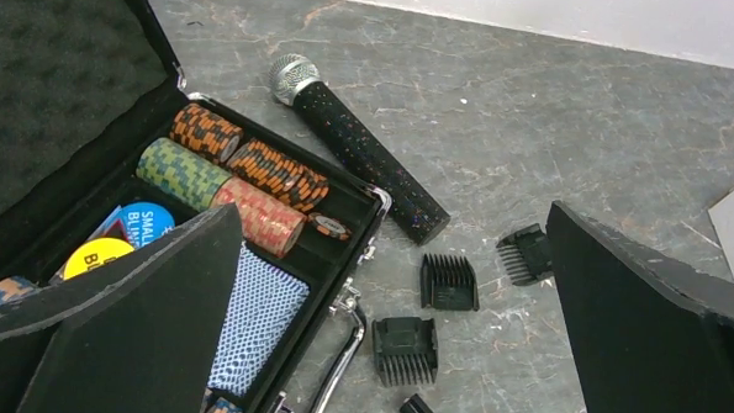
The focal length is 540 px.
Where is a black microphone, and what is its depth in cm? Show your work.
Position in the image: (302, 93)
Edges: (275, 60), (438, 231)
Size in pixels = √((438 − 275)² + (231 − 60)²) = 236 px
Real size ≈ 22.9 cm
Distance = focal length × real size ÷ size in pixels = 540 × 22.9 ÷ 236 = 52.4 cm
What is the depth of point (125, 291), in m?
0.086
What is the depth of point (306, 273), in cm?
42.1
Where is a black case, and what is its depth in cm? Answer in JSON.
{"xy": [27, 80], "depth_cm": 36.7}
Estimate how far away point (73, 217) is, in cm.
38.5
